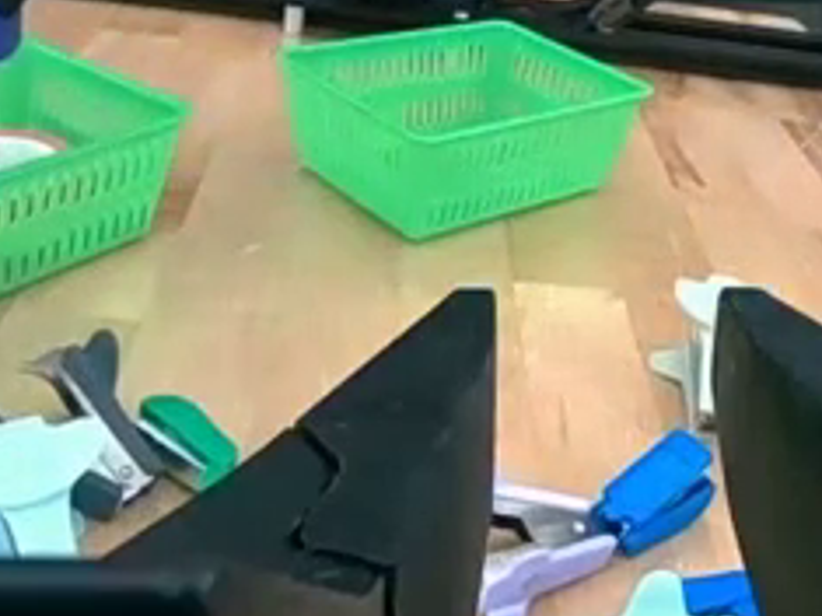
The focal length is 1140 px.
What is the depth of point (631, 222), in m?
0.561
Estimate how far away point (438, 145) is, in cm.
48.4
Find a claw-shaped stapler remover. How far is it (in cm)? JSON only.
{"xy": [575, 533], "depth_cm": 33.1}
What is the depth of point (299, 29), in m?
0.733
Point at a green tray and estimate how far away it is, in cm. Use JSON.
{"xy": [421, 145], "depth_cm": 47.8}
